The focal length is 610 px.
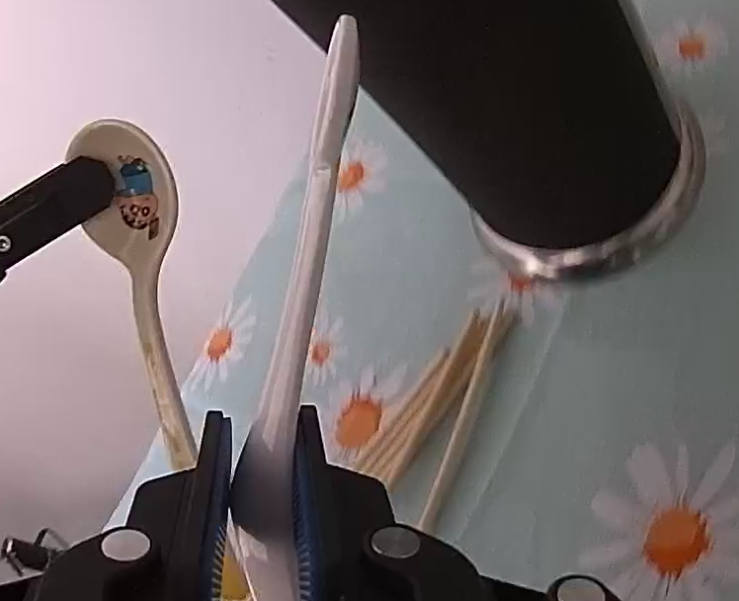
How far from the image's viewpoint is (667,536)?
179mm

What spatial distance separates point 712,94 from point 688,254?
0.272ft

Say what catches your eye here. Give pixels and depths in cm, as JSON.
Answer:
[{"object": "white plastic long-handled spoon", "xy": [312, 257], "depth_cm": 13.1}]

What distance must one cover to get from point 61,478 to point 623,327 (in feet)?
5.253

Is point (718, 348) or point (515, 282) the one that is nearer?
point (718, 348)

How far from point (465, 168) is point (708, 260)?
0.343 ft

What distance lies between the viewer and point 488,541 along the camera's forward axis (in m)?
0.218

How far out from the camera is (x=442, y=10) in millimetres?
149

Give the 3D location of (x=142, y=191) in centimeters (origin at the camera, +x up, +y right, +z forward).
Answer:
(3.4, -7.1, 17.9)

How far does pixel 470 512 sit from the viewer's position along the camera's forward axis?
23.0 centimetres

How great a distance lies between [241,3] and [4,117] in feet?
2.340

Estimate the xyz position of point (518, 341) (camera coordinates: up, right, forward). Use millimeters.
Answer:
(-17, 64, 254)

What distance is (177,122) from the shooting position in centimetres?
145.6

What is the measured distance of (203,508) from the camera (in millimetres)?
83

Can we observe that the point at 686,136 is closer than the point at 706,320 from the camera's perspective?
No

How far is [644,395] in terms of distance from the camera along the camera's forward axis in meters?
0.208

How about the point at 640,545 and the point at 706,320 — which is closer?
the point at 640,545

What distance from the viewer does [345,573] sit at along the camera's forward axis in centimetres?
7.5
